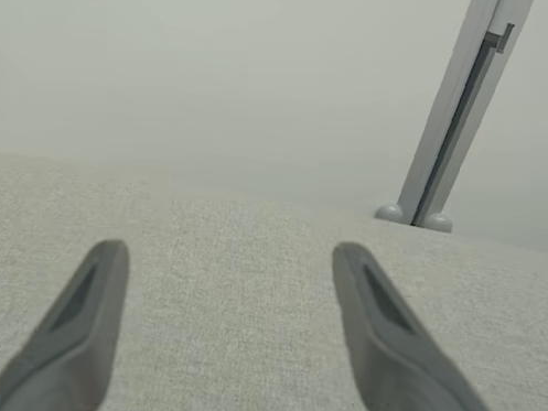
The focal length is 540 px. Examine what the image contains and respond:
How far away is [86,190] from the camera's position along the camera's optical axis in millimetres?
413

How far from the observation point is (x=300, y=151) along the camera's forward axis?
29.97 inches

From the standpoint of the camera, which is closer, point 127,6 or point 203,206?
point 203,206

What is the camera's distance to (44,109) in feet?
2.510

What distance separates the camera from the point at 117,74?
28.78 inches

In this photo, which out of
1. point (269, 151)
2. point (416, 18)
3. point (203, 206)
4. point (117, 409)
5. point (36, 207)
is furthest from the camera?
point (269, 151)

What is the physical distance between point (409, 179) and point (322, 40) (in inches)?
8.99

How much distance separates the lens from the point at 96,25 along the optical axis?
0.704 metres

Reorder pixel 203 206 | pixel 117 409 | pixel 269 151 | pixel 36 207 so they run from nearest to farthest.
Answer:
pixel 117 409
pixel 36 207
pixel 203 206
pixel 269 151

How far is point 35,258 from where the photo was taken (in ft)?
1.046

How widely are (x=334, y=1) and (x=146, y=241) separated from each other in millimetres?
444

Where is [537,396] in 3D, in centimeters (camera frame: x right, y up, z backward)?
(13.9, -10.1, -28.8)

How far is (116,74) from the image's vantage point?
731mm

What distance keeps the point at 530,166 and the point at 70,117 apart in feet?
2.120

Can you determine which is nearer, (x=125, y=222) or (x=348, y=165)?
(x=125, y=222)

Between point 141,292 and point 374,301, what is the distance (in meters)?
0.240

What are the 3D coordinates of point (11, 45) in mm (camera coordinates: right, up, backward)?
(-362, 220, -725)

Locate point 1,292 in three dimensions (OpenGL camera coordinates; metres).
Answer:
(-0.150, -0.048, -0.286)

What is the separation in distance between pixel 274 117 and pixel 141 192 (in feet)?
1.150

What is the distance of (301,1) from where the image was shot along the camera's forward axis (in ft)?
2.197

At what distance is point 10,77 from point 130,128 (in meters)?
0.183

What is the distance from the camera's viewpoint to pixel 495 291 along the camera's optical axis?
38.3cm

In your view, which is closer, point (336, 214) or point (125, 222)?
point (125, 222)
